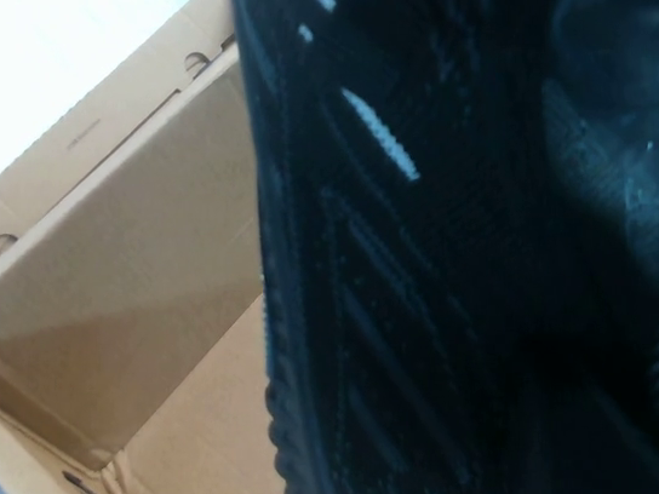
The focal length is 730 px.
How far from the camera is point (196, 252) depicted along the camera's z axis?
36.5 cm

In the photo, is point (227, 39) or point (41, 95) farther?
point (227, 39)

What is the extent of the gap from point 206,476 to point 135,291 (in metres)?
0.097

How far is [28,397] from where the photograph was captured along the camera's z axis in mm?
325

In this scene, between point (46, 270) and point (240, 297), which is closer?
point (46, 270)

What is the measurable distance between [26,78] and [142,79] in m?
0.078

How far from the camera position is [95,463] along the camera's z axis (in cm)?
36.3

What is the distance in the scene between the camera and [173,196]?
344mm

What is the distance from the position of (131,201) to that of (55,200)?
19.7cm

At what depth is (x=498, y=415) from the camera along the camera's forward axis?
0.152 m

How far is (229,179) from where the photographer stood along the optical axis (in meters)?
0.365

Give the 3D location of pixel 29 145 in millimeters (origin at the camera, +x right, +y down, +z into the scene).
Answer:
(-202, -68, 498)

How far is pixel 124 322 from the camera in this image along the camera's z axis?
0.348m

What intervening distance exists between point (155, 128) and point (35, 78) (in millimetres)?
205

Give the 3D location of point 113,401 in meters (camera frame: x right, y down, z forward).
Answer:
(-0.105, 0.075, 0.359)

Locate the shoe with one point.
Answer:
(429,248)

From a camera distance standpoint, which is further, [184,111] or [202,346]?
[202,346]

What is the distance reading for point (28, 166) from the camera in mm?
494
